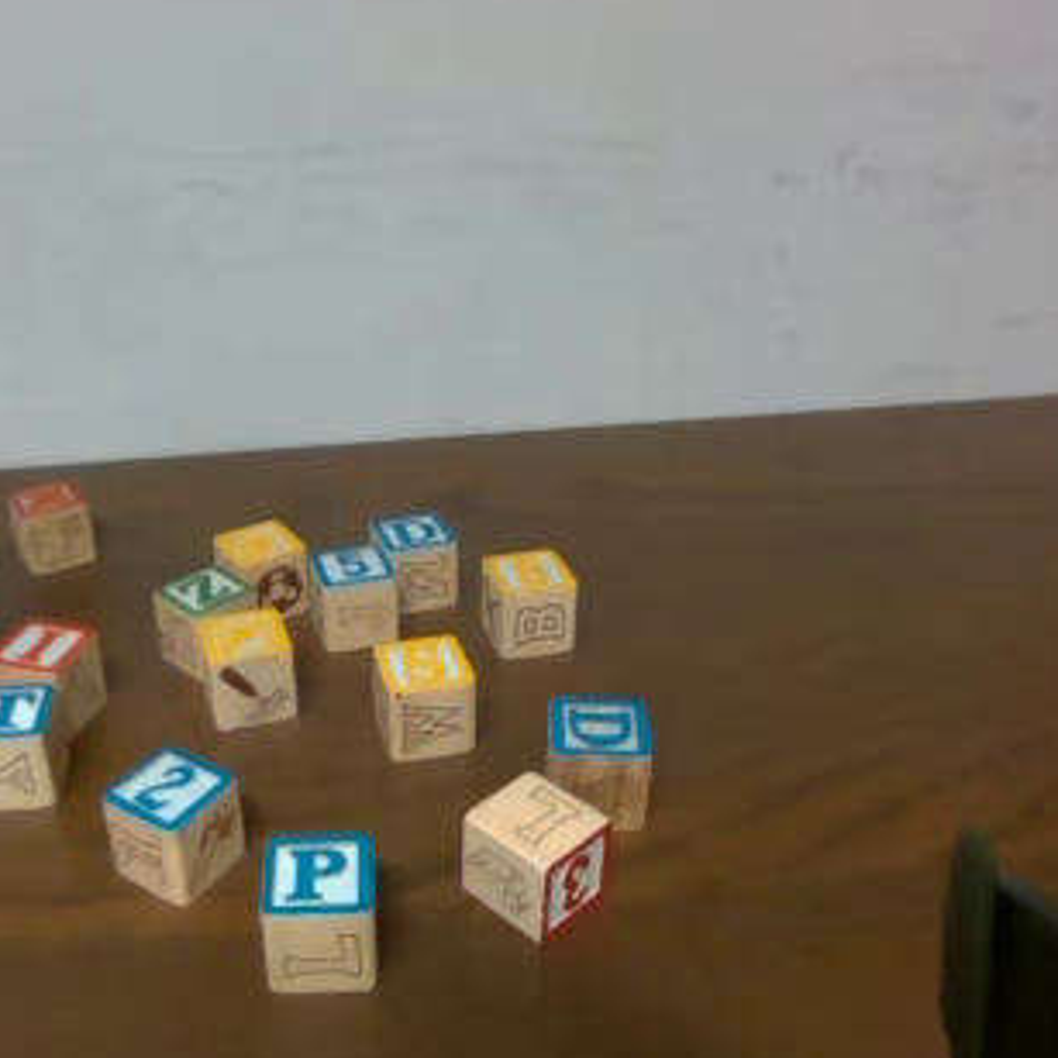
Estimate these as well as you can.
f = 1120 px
If you stood opposite the camera facing the lens, which side is the picture cube at (170, 804) on, right or left?
Options: right | left
Answer:
right
Which side of the image has the red-faced cube at (49, 653) in it, left or right?
Options: left | right
Answer:
left
Swinging the camera right or left would put the red-faced cube at (49, 653) farther from the centre of view. Which is it?
Options: right | left
Answer:
right
